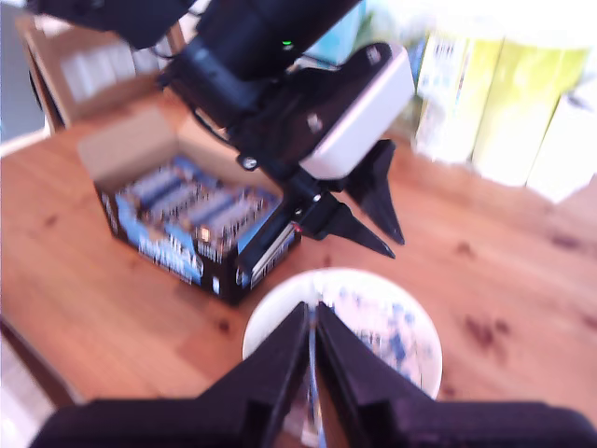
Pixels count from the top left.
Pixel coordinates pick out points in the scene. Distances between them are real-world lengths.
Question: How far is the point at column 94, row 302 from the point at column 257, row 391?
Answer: 19.4 inches

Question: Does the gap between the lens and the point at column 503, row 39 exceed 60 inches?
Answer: No

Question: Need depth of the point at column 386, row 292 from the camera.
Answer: 18.7 inches

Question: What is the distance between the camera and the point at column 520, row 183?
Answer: 27.1 inches

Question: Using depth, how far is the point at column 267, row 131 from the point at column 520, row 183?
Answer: 22.8 inches

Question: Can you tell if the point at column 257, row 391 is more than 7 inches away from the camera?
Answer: No

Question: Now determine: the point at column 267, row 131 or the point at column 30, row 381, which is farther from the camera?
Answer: The point at column 30, row 381

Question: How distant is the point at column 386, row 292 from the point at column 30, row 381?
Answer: 15.0 inches

